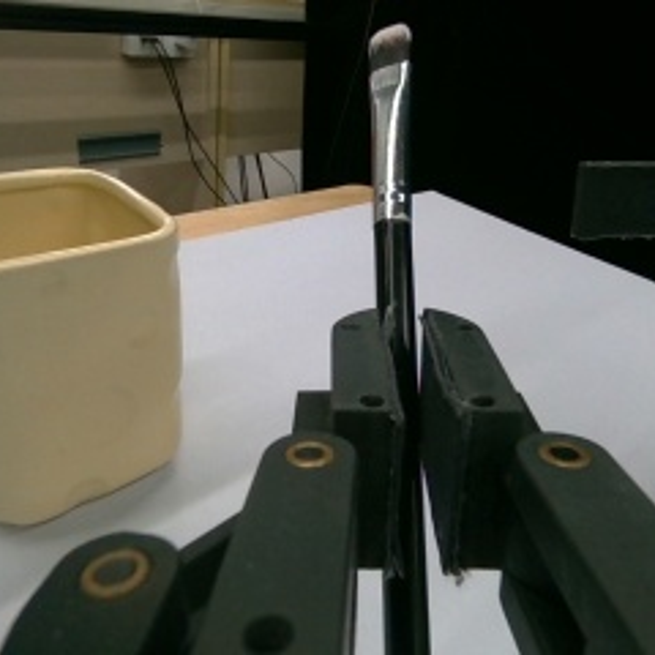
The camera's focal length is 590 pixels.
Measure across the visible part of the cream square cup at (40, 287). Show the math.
True span ≈ 12.8 cm
Opposite edges: (12, 174), (92, 497)
Apparent span = √((92 − 12)² + (497 − 174)²) = 333 px
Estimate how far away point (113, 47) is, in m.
1.303
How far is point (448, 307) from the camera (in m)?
0.418
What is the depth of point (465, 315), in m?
0.410
